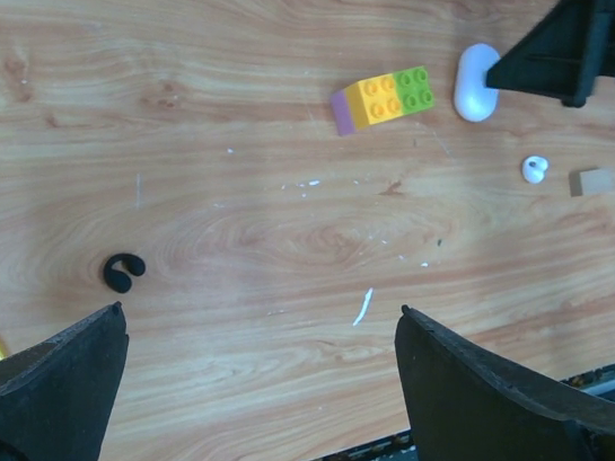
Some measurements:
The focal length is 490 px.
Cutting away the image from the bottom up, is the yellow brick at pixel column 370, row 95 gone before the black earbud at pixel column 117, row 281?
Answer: no
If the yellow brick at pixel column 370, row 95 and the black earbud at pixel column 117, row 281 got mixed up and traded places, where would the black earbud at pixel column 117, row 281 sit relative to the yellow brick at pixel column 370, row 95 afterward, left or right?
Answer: right
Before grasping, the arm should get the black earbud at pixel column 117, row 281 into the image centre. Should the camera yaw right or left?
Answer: left
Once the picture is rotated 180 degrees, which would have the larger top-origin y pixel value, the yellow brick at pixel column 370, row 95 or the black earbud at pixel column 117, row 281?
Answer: the yellow brick
